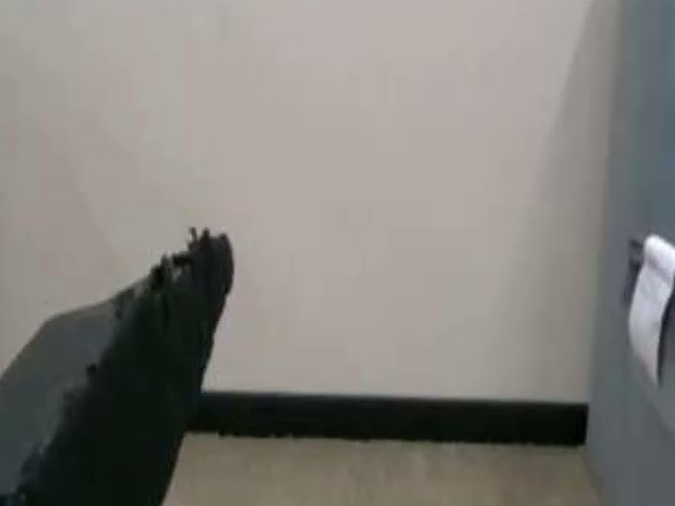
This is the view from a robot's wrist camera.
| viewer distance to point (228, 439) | 1018mm |
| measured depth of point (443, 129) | 939mm |
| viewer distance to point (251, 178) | 973mm |
